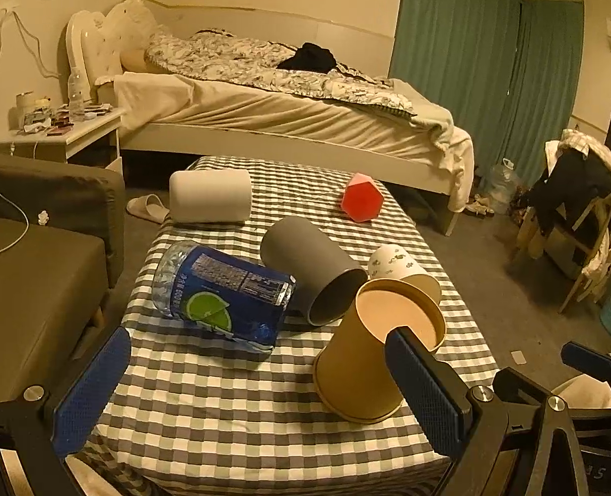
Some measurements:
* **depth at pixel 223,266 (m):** 0.236
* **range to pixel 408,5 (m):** 2.134
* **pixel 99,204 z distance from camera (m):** 0.604
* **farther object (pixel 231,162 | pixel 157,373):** pixel 231,162
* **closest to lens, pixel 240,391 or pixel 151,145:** pixel 240,391
